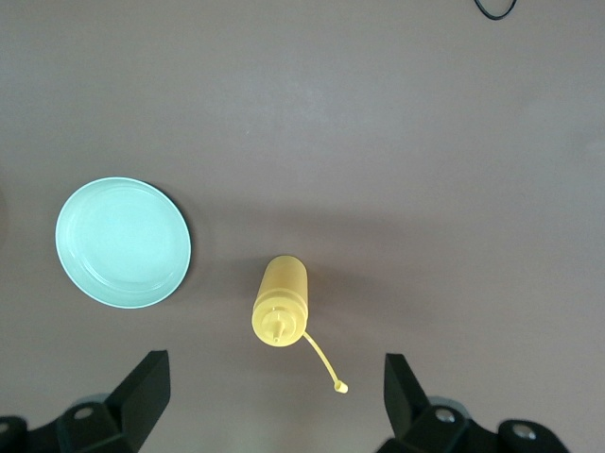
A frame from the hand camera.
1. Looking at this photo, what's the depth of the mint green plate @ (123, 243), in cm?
The camera is separated from the mint green plate @ (123, 243) by 55.2cm.
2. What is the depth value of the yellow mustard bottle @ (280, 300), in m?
The yellow mustard bottle @ (280, 300) lies at roughly 0.404m from the camera.
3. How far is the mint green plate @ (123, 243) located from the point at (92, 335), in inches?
The mint green plate @ (123, 243) and the point at (92, 335) are 6.7in apart.
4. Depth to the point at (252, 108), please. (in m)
From the lens, the point at (252, 108) is about 0.518m away.
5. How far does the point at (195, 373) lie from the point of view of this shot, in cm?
The z-distance from the camera to the point at (195, 373) is 60.3cm.
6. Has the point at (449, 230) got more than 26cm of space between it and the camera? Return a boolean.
true
